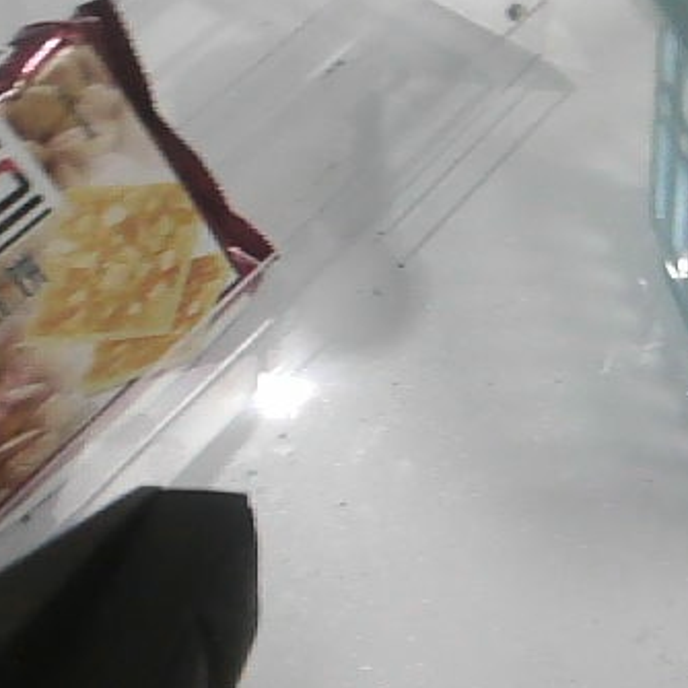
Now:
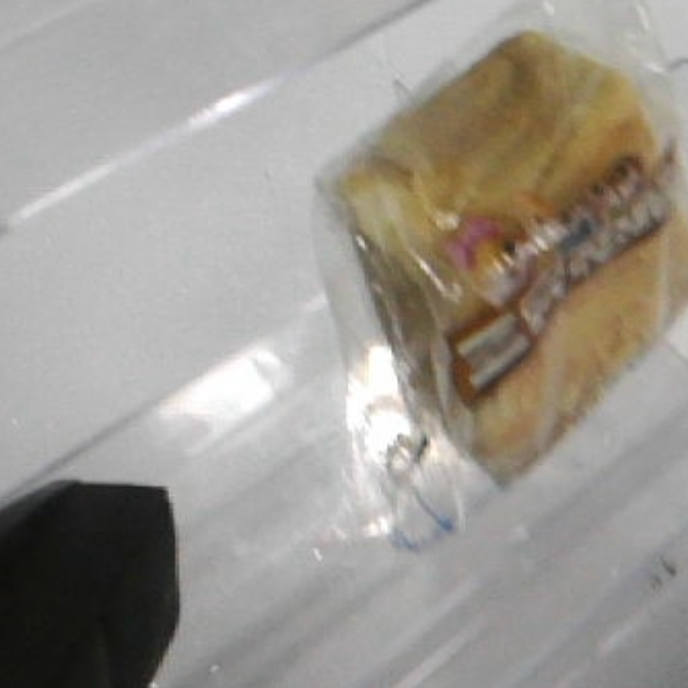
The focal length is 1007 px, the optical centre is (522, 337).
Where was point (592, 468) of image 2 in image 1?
[277, 23]
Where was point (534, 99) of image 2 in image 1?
out of view
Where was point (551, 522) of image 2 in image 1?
[251, 57]
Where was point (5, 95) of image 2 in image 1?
out of view
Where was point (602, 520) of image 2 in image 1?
[288, 49]
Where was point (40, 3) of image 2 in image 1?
out of view
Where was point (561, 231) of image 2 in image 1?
out of view
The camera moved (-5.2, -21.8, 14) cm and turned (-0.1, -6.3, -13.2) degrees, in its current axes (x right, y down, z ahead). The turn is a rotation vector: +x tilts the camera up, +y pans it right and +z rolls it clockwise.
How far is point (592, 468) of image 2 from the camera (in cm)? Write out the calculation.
Match in image 1: (277, 23)
Lens distortion: small
Without the rotation = (277, 23) rotated by (0.1, 6.3, 13.2) degrees = (467, -8)
Shift in y = -8 - 468 = -476 px
Pixels from centre = -8 - 337 = -345 px
Depth = (focal length * move down - pixels from centre * move ahead) / shift = (1007 * (-21.8) - (-345) * 14) / (-476) = (-21952.6 - (-4830)) / (-476) = -17122.6 / (-476) = 36.0 cm
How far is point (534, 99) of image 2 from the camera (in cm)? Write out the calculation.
Match in image 1: out of view, so can't triangulate
Estimated depth ~ 19.6 cm
